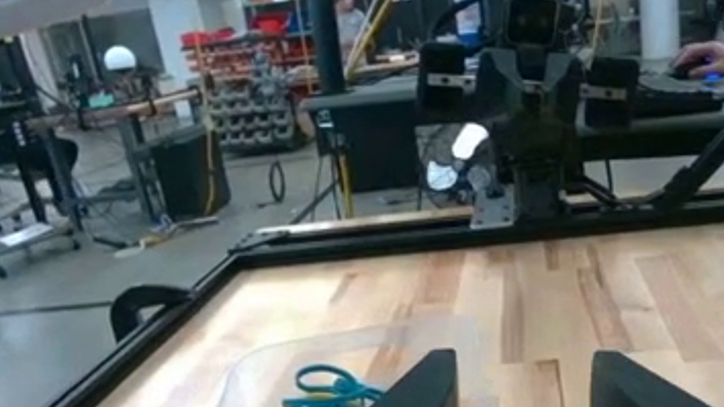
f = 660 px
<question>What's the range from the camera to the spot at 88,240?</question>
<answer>Roughly 3.45 metres</answer>
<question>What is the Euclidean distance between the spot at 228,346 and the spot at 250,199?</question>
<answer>Roughly 3.14 metres</answer>
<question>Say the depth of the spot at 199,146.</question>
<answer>Roughly 3.76 metres</answer>
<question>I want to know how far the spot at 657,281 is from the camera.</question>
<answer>Roughly 0.51 metres</answer>
